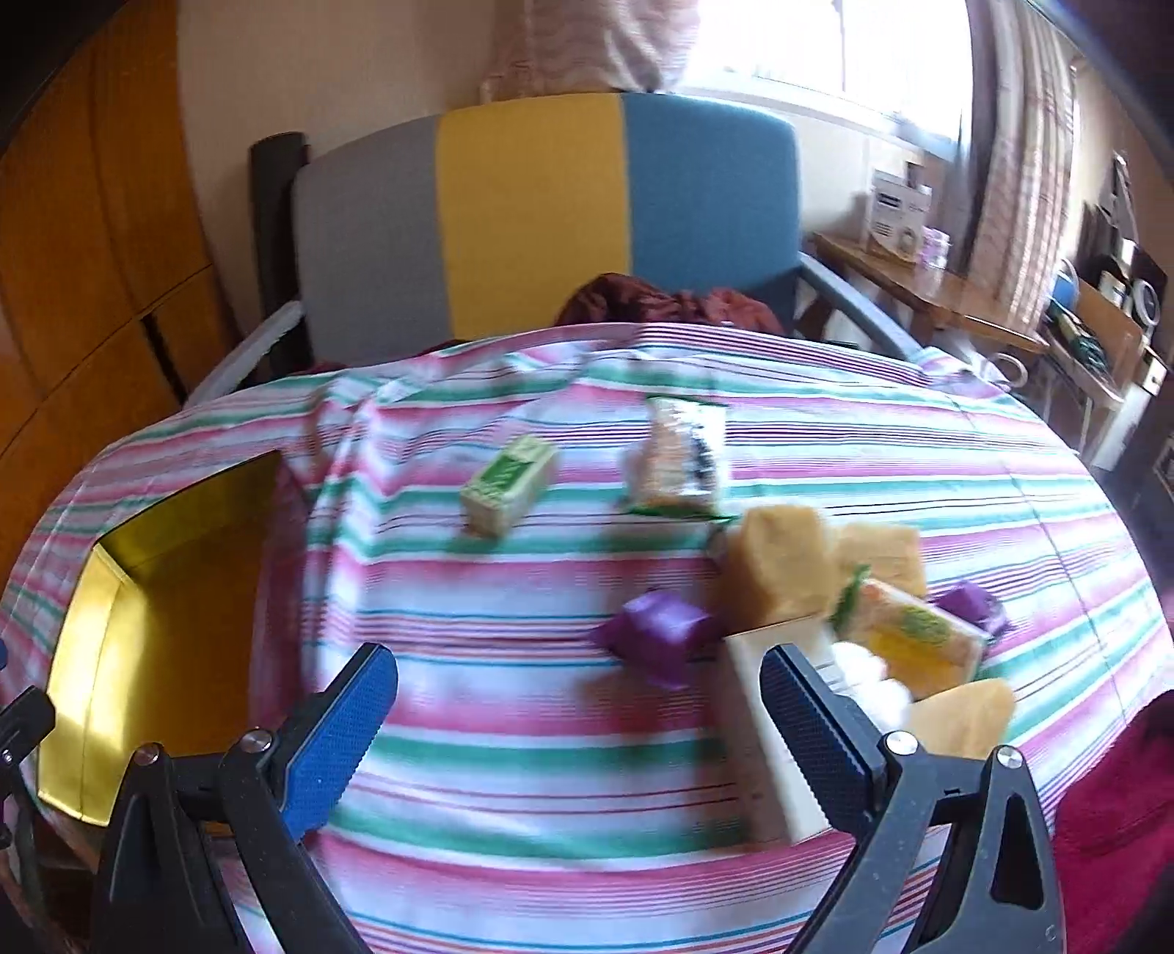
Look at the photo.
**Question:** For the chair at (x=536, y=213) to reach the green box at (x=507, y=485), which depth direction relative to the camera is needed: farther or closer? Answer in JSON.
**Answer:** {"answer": "closer"}

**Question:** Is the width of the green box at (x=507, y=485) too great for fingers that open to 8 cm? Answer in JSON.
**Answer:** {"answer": false}

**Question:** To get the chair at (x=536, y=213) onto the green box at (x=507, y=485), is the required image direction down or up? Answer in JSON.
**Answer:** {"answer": "down"}

